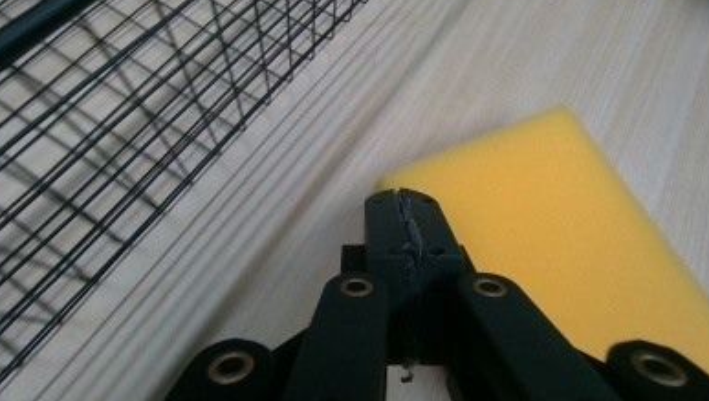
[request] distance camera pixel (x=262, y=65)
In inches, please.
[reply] about 6.1 in
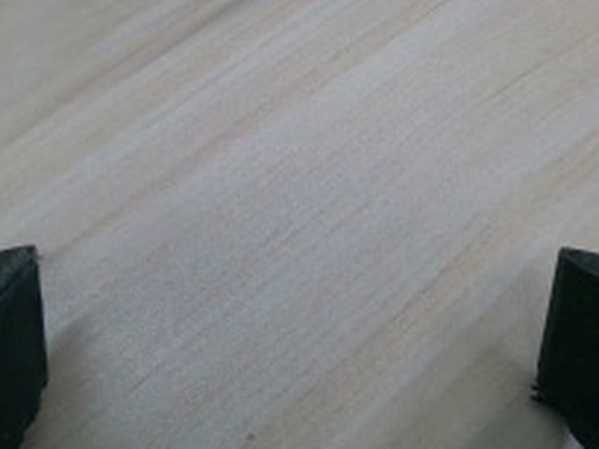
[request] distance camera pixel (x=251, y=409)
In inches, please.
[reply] about 4.0 in
